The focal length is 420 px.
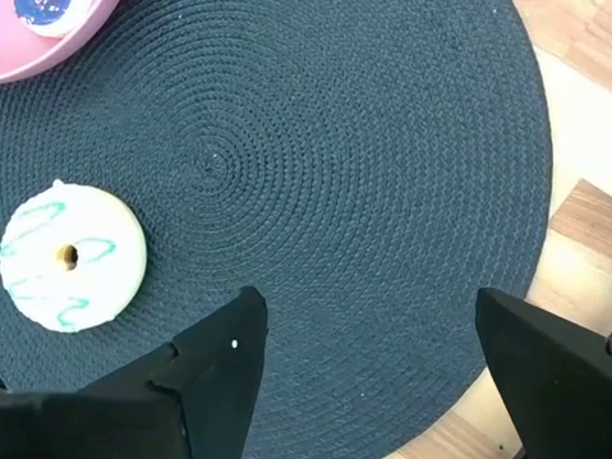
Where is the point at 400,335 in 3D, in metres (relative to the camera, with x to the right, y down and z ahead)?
(0.052, 0.058, 0.224)

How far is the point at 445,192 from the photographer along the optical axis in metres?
0.219

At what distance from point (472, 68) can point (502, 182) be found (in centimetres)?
6.3

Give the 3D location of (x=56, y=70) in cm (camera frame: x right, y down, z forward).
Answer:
(-15.9, -10.2, 27.5)

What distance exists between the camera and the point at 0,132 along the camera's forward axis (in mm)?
283

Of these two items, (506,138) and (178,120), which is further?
(178,120)

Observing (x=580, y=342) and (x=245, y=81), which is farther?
(x=245, y=81)

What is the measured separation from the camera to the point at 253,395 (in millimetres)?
94

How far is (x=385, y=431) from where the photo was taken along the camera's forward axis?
0.225m

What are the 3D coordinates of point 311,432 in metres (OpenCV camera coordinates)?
(0.003, 0.116, 0.234)

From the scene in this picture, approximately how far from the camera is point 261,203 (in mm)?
243

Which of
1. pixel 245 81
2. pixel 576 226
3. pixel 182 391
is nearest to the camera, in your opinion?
pixel 182 391

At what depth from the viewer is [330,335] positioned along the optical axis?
0.763 ft

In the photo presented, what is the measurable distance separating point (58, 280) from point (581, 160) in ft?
0.949

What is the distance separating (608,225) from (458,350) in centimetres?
10.1

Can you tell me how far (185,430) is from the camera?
62 millimetres

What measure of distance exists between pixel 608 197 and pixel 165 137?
250 millimetres

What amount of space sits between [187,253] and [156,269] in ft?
0.073

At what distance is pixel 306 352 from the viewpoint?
0.772 ft

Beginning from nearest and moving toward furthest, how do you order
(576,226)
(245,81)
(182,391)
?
(182,391) < (576,226) < (245,81)

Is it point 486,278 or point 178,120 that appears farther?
point 178,120

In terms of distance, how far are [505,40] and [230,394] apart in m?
0.222

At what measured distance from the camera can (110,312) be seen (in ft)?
0.775
